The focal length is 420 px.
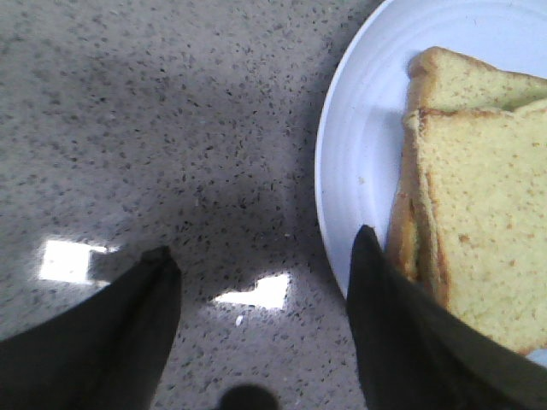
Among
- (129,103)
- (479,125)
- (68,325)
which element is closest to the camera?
(68,325)

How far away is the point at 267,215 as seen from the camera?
0.691ft

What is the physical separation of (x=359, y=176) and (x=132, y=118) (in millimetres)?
114

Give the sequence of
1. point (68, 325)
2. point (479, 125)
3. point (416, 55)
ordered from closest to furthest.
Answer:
1. point (68, 325)
2. point (479, 125)
3. point (416, 55)

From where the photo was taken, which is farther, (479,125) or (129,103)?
(129,103)

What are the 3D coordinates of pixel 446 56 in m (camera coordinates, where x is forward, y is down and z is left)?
(0.209, -0.064, -0.085)

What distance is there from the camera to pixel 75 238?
0.629ft

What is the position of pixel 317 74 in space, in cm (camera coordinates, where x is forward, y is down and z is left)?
(22.0, -5.8, -2.3)

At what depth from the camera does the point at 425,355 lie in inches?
3.03

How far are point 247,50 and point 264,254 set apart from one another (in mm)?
103

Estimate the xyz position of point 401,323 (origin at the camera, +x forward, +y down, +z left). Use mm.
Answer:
(88, 29, -26)

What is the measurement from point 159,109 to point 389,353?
6.10 inches

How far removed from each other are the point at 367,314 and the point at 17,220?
161mm

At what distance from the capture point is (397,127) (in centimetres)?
21.9

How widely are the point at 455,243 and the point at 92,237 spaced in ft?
0.54

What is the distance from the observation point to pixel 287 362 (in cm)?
20.8

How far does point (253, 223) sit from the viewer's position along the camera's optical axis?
0.685 ft

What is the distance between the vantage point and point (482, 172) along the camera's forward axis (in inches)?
7.15

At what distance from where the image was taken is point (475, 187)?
0.18 meters

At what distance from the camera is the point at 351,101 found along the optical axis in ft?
0.68

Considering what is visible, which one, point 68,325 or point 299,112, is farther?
point 299,112

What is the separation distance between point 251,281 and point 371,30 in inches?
5.21

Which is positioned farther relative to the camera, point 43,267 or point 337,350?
point 337,350
